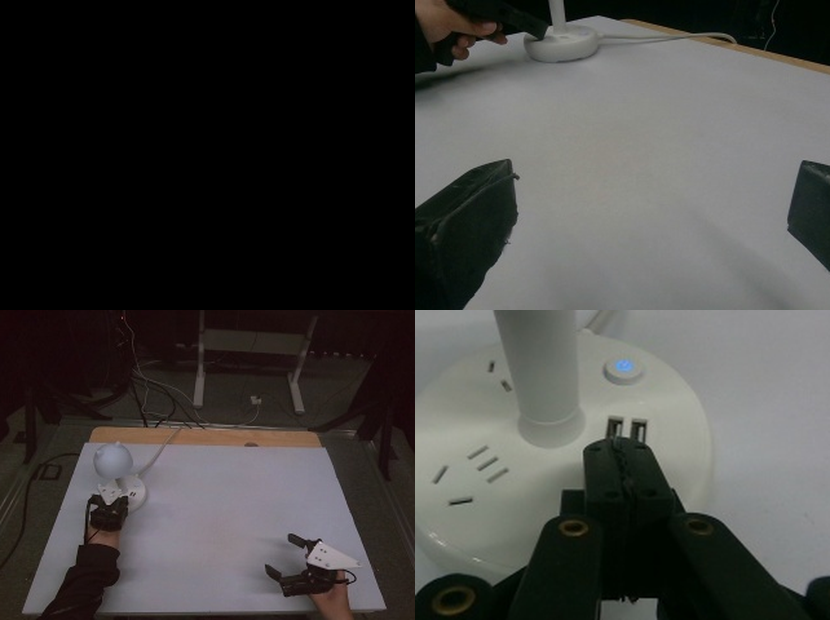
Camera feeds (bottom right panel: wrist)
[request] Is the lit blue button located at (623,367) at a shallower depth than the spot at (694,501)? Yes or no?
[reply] No
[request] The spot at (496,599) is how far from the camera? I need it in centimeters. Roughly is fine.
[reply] Around 6cm
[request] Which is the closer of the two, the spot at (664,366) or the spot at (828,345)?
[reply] The spot at (664,366)
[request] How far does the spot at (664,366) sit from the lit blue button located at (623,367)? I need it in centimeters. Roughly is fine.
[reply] Around 2cm
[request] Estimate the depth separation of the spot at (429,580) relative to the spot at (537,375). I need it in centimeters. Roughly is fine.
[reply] Around 2cm
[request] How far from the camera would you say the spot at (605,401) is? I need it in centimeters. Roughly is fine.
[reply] Around 14cm
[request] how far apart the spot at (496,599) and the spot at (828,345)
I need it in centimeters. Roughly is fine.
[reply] Around 23cm
